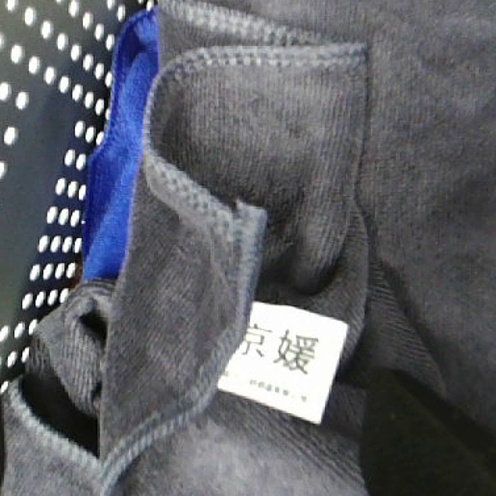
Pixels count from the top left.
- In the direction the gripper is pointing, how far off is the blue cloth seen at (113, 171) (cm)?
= 11.7
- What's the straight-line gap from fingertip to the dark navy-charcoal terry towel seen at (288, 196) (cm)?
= 8.2
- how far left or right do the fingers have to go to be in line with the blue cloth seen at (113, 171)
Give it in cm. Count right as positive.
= -2.1
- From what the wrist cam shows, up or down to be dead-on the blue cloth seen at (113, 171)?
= up
